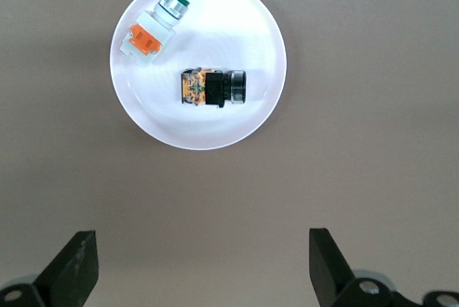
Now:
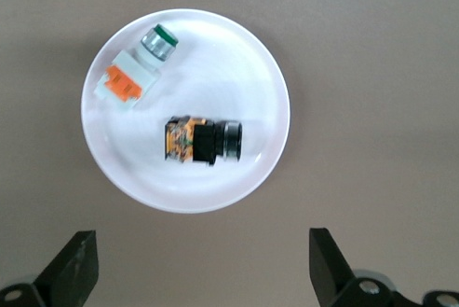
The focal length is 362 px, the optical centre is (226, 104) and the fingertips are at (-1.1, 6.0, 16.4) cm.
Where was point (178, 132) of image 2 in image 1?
[192, 80]
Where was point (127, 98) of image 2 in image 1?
[148, 52]
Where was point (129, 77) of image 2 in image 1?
[150, 34]
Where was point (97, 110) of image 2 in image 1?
[122, 65]
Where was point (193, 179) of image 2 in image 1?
[205, 121]
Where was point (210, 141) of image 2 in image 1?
[219, 86]
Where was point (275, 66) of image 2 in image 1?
[272, 21]
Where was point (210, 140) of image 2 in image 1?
[219, 86]
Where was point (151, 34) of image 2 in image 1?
out of view
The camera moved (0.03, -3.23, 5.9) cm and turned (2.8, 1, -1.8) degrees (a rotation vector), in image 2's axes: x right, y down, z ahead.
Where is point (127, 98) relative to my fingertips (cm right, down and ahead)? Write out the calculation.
Same point in image 1: (148, 52)
Lens distortion: small
Corrected for the turn = (148, 52) rotated by (-2.8, -1, 1.8) degrees = (143, 67)
Shift in y = 67 - 98 = -31 px
Pixels from centre = 67 - 104 = -37 px
Depth = (focal length * move down - pixels from centre * move ahead) / shift = (362 * (-3.23) - (-37) * 5.9) / (-31) = (-1169.26 - (-218.3)) / (-31) = -950.96 / (-31) = 30.7 cm
Right of the camera = (x - centre x) * depth / focal length = (127 - 226) * 30.7 / 362 = -8.4 cm
Down from the camera = (y - centre y) * depth / focal length = (98 - 104) * 30.7 / 362 = -0.5 cm
Offset = (right, down, depth) - fingertips = (-8.4, -0.5, 30.7) - (-1.1, 6.0, 16.4) = (-7.3, -6.5, 14.3) cm
If I closed now, would that point be between the fingertips? no
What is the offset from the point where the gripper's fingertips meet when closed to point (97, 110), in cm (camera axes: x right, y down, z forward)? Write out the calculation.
Same point in image 1: (122, 65)
Lens distortion: small
Corrected for the turn = (122, 65) rotated by (-2.8, -1, 1.8) degrees = (117, 79)
Shift in y = 79 - 110 = -31 px
Pixels from centre = 79 - 104 = -25 px
Depth = (focal length * move down - pixels from centre * move ahead) / shift = (362 * (-3.23) - (-25) * 5.9) / (-31) = (-1169.26 - (-147.5)) / (-31) = -1021.76 / (-31) = 33.0 cm
Right of the camera = (x - centre x) * depth / focal length = (97 - 226) * 33.0 / 362 = -11.8 cm
Down from the camera = (y - centre y) * depth / focal length = (110 - 104) * 33.0 / 362 = 0.5 cm
Offset = (right, down, depth) - fingertips = (-11.8, 0.5, 33.0) - (-1.1, 6.0, 16.4) = (-10.7, -5.5, 16.6) cm
If I closed now, would that point be between the fingertips? no
